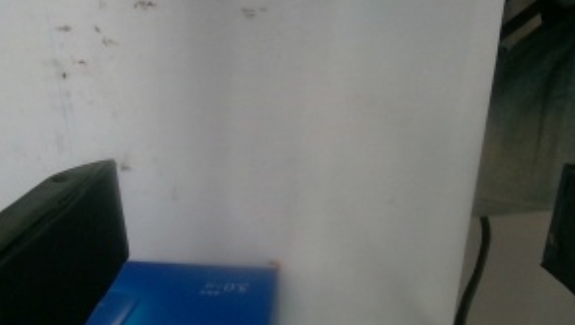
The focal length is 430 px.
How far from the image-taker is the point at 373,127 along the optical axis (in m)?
0.30

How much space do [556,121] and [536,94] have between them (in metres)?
0.04

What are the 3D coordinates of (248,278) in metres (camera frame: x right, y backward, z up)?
(-0.029, -0.328, -0.088)

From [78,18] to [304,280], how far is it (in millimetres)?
252

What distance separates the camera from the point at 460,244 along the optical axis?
32.7 centimetres

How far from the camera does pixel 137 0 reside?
0.28 metres

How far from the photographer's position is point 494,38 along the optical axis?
10.90 inches

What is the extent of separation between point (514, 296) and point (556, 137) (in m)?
0.78

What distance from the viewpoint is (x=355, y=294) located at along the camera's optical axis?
347mm

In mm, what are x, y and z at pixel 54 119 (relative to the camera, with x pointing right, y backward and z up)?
(-169, -313, 31)

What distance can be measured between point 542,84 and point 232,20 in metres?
0.35

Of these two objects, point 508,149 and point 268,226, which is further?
point 508,149

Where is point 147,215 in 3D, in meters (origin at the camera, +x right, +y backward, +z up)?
(-0.108, -0.334, -0.041)

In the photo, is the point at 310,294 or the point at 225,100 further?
the point at 310,294

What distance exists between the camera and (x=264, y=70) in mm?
292

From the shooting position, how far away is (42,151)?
1.055 ft

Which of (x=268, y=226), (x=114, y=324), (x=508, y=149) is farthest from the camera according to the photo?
(x=508, y=149)

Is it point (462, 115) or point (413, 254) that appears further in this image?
point (413, 254)

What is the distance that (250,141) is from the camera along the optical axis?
0.31 m

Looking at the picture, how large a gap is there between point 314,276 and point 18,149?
245 mm

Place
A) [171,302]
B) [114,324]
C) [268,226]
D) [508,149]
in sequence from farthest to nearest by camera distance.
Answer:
1. [508,149]
2. [268,226]
3. [171,302]
4. [114,324]

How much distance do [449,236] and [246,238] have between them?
0.15 m

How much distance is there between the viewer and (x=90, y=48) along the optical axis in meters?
0.29
